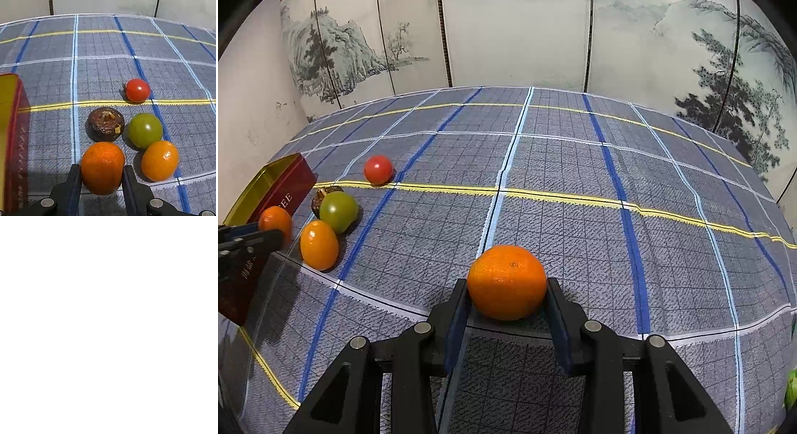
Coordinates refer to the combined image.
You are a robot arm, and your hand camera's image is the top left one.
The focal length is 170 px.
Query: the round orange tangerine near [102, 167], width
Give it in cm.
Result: About 2.8 centimeters.
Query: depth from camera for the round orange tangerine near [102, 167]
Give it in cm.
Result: About 10.7 centimeters.
